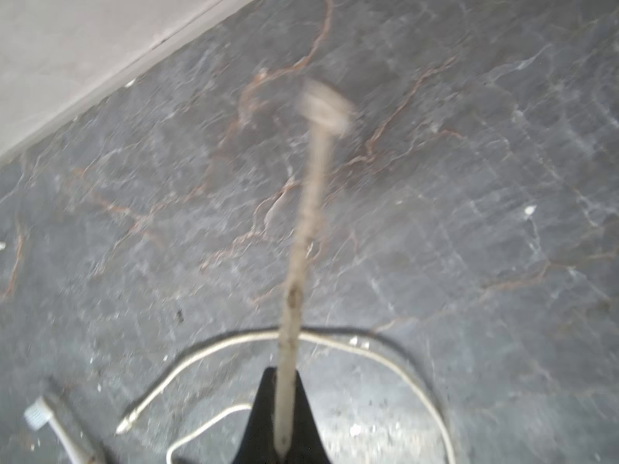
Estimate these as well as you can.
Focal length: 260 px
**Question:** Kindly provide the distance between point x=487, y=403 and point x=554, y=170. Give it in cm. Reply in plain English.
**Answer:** About 11.6 centimeters, straight-line.

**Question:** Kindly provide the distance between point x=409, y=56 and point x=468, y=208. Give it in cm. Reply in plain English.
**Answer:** ~8.1 centimeters

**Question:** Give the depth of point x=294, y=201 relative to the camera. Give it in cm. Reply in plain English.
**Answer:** Its depth is about 16.4 centimeters.

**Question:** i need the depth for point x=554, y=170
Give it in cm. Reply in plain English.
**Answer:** I'd estimate 13.6 centimeters.

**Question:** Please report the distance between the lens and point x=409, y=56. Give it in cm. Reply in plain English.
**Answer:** Depth: 14.5 centimeters.

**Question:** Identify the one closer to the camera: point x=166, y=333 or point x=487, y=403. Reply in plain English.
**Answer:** It looks like point x=487, y=403 is nearer.

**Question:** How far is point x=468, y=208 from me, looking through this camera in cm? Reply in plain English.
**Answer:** 14.5 centimeters or so.

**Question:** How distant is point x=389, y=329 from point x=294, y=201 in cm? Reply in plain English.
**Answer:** ~9.1 centimeters

